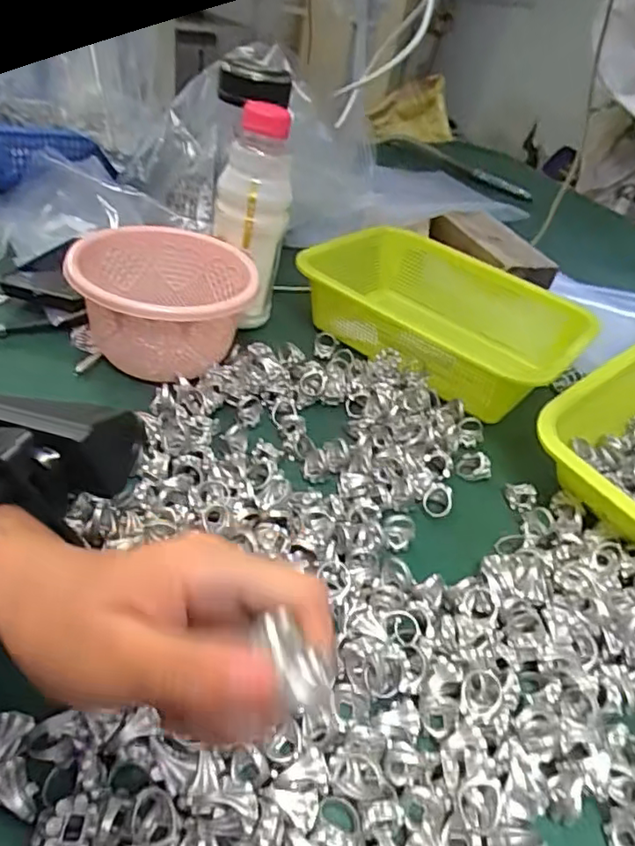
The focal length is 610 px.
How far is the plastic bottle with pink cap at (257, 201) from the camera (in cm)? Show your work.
Opposite edges: (272, 103), (239, 328)
Real size ≈ 20.0 cm
Size in pixels = √((272 − 239)² + (328 − 103)²) = 227 px
Depth = focal length × real size / size in pixels = 610 × 20.0 / 227 = 53.7 cm
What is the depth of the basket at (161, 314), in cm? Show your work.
Opposite edges: (63, 276), (259, 276)
Real size ≈ 16.3 cm
Size in pixels = 259 − 63 = 196 px
Depth = focal length × real size / size in pixels = 610 × 16.3 / 196 = 50.7 cm
